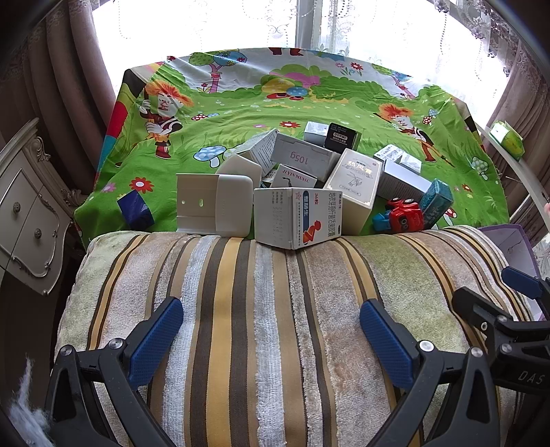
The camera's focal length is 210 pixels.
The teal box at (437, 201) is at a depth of 18.1 cm.
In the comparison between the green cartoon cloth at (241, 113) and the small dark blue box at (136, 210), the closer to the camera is the small dark blue box.
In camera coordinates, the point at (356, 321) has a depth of 9.5 cm.
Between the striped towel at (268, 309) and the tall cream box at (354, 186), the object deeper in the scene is the tall cream box.
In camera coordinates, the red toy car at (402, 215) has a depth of 19.2 cm.
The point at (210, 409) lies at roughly 6.5 cm from the camera.
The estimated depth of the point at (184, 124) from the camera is 37.3 cm.
